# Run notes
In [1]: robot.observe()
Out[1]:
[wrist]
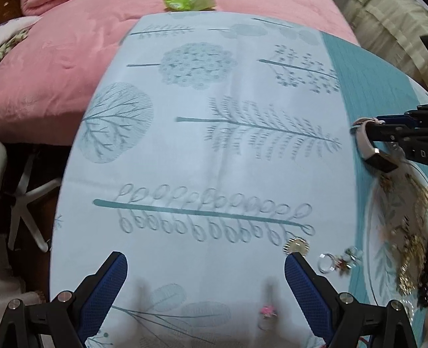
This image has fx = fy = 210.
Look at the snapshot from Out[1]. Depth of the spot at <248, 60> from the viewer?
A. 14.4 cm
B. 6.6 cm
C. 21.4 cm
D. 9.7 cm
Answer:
C
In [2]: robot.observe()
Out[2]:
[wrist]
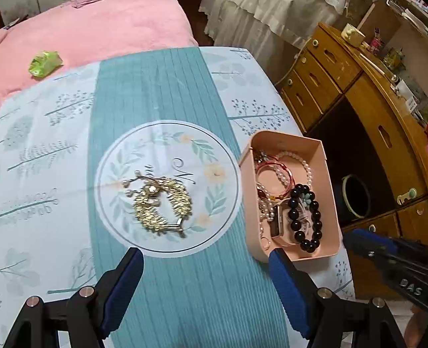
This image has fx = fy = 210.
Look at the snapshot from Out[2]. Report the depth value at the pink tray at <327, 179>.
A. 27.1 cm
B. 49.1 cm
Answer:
A
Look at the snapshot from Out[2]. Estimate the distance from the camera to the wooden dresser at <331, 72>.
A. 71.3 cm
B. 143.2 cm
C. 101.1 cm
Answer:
A
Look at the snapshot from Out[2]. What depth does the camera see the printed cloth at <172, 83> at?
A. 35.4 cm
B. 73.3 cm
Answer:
A
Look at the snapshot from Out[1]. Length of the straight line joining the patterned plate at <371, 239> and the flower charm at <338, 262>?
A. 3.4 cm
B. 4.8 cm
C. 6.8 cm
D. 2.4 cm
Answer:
B
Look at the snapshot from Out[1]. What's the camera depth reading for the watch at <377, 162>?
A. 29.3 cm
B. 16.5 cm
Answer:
B
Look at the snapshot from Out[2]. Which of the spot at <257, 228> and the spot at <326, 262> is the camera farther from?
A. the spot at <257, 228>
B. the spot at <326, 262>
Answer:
B
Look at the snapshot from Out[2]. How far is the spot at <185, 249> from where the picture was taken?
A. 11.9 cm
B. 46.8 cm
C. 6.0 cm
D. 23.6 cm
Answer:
D
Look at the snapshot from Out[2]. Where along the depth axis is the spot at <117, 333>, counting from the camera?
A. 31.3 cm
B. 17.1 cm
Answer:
B
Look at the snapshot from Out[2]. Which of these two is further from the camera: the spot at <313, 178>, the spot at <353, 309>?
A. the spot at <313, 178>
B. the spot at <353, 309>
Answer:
A
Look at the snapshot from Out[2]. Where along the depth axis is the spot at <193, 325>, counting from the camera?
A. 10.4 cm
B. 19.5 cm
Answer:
B
